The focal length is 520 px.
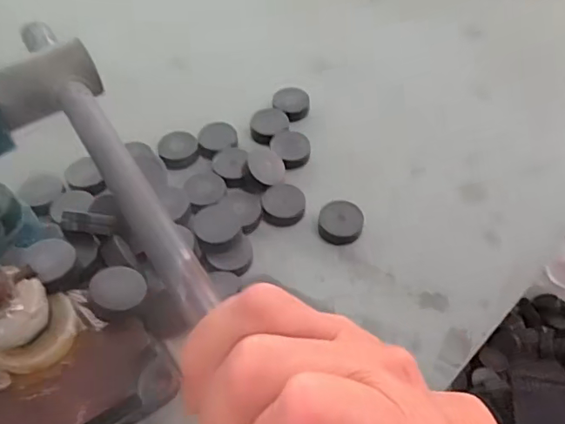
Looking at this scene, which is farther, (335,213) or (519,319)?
(519,319)

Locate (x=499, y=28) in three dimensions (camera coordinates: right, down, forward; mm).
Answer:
(226, -191, 545)

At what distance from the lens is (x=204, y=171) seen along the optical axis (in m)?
0.42

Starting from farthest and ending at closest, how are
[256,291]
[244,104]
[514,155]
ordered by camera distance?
1. [244,104]
2. [514,155]
3. [256,291]

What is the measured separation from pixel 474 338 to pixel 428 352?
0.03 m

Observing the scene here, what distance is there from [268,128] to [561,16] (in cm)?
36.5

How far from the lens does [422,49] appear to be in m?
0.52

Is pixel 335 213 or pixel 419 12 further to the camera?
pixel 419 12

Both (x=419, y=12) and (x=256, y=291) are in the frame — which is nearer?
(x=256, y=291)

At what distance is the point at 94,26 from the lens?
0.58 metres

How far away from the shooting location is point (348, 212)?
389 mm

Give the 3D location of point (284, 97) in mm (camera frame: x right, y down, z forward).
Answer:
(1, -103, 469)

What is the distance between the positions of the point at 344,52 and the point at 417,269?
0.846 ft

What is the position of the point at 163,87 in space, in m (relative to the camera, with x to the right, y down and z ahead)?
(-0.116, -0.121, 0.504)

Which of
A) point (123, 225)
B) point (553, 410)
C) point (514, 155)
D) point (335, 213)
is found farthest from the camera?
point (514, 155)

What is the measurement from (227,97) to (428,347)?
292 mm

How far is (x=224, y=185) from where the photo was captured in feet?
1.33

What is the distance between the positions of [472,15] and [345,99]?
0.657ft

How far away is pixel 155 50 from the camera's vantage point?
0.55 m

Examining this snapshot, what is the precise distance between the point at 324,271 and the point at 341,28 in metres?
0.30

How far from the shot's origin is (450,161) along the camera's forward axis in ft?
1.40

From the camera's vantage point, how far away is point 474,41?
1.746 feet

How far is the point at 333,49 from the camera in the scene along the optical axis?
0.53m
